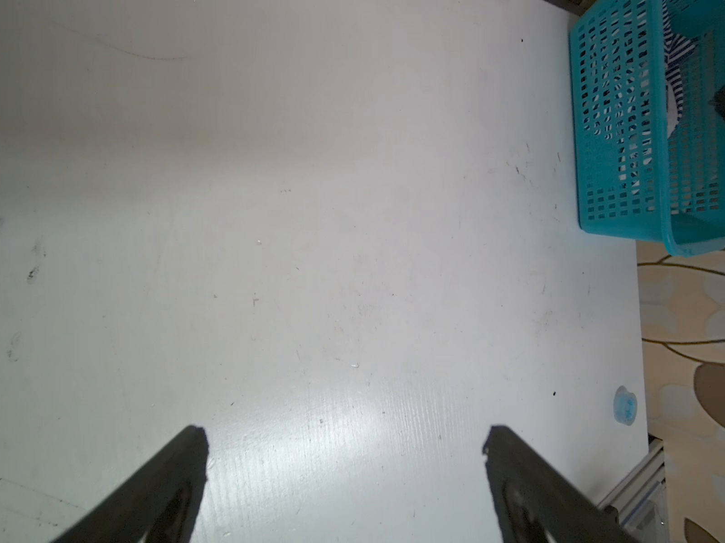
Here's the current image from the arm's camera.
How far does pixel (430,363) sit from pixel (550,479)?
[A] 0.047 m
[B] 0.144 m
[C] 0.082 m
[D] 0.251 m
Answer:
[D]
How far does pixel (216,285) sit from pixel (383,176)?
[A] 0.174 m
[B] 0.088 m
[C] 0.344 m
Answer:
[A]
How far does pixel (109,251) sit from pixel (79,370)?
[A] 0.150 m
[B] 0.070 m
[C] 0.320 m
[D] 0.033 m
Answer:
[B]
Under 0.2 m from the camera, pixel (383,176)?
[A] No
[B] Yes
Answer:
[A]
Estimate the camera's range to pixel (562,423).
[A] 0.442 m
[B] 0.683 m
[C] 0.286 m
[D] 0.185 m
Answer:
[A]
What distance separates pixel (79,370) from the camera?
[A] 0.177 m
[B] 0.350 m
Answer:
[A]
Looking at this photo, what's the depth of pixel (216,285)?
[A] 0.355 m
[B] 0.217 m
Answer:
[B]
